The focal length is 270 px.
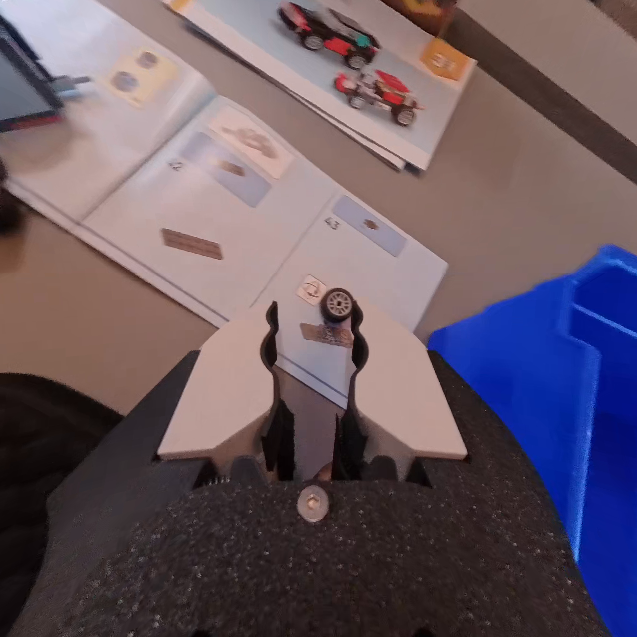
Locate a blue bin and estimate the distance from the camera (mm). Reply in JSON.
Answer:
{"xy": [517, 396], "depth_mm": 97}

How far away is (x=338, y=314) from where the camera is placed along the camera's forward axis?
15.9 cm

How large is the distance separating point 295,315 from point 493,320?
0.339 feet

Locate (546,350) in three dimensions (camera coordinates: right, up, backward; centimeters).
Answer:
(7.8, -1.1, -9.2)

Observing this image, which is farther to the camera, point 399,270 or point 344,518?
point 399,270

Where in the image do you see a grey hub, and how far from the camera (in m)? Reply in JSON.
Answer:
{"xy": [338, 306], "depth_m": 0.160}

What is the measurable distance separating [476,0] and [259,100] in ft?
0.822

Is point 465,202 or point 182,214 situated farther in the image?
point 465,202

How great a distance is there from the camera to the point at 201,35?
0.184m

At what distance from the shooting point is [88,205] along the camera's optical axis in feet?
0.488

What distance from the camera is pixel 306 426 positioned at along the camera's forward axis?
0.154m

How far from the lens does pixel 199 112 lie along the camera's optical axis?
173mm

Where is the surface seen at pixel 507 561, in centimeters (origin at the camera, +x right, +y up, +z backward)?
(3.1, -4.0, -4.3)

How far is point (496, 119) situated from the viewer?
0.756 ft

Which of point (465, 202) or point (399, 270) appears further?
point (465, 202)

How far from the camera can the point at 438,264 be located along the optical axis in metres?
0.192

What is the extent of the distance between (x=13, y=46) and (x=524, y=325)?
0.251 meters

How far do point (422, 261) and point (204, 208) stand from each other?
0.148 meters

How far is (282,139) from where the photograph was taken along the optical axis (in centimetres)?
18.2
